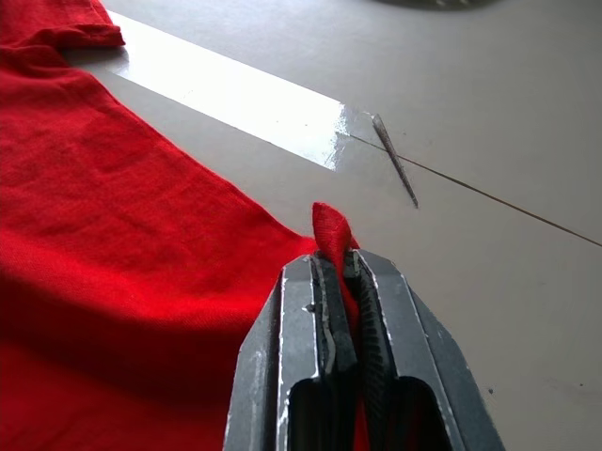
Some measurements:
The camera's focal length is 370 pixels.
the surface at (178, 60) distance from viewpoint - 24.0 cm
distance camera to the surface at (551, 256) - 16.2 cm
Euclidean the surface at (499, 278)–the surface at (229, 197) - 12.1 cm
d(the surface at (191, 158), the surface at (420, 126)) - 13.3 cm
